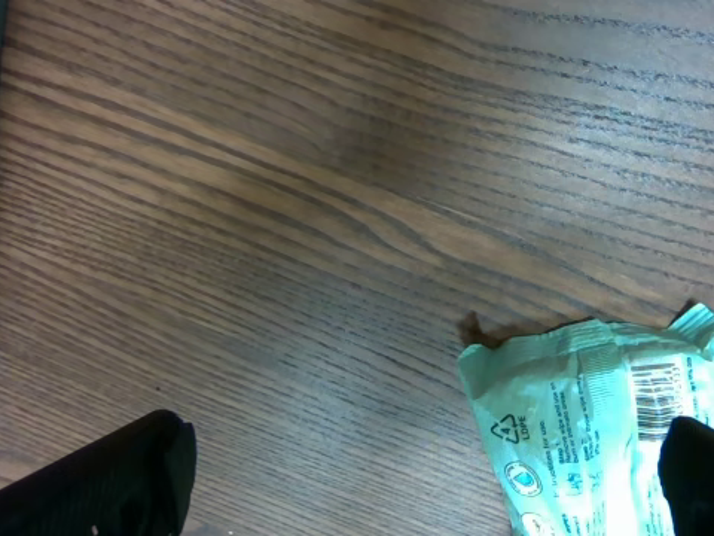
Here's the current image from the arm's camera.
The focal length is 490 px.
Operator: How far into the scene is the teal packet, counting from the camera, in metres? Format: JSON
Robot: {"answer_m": 0.146}
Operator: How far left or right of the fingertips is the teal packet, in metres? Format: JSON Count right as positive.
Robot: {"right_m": 0.050}
